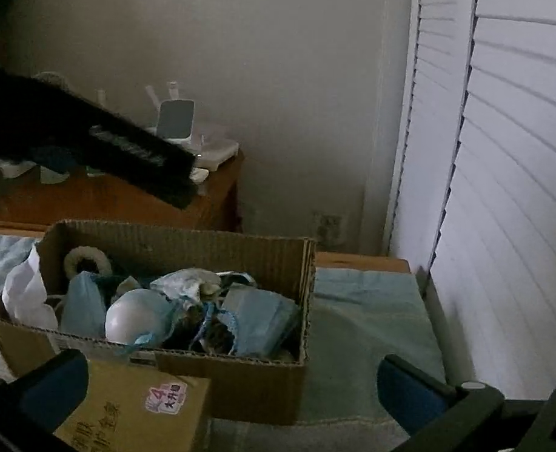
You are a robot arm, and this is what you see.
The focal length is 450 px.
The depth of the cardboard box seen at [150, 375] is 24 cm.
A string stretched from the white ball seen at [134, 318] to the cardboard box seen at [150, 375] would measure 5 cm.
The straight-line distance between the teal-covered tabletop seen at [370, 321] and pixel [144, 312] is 20 cm.
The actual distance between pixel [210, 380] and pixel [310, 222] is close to 82 cm.
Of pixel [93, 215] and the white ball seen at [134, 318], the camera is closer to the white ball seen at [134, 318].
